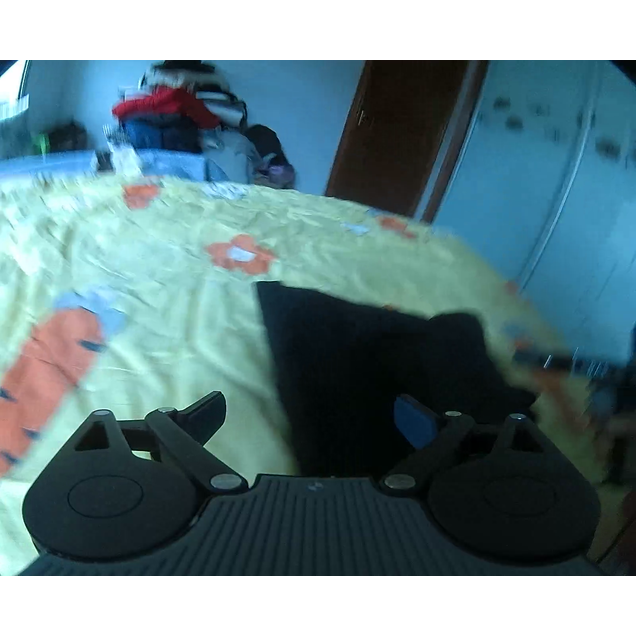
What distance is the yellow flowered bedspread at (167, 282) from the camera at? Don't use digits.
Two hundred eighty-five millimetres
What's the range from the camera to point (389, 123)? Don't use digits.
Two thousand eleven millimetres
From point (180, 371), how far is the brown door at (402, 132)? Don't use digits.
Two thousand six hundred sixty-one millimetres
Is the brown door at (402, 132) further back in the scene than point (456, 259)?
Yep
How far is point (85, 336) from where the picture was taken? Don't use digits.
Two hundred two millimetres
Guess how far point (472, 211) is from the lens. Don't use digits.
One thousand two hundred six millimetres
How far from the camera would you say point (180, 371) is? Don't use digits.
Two hundred nine millimetres
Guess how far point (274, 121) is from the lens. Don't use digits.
One thousand nine hundred forty millimetres
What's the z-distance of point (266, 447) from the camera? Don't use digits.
One hundred eighty-one millimetres
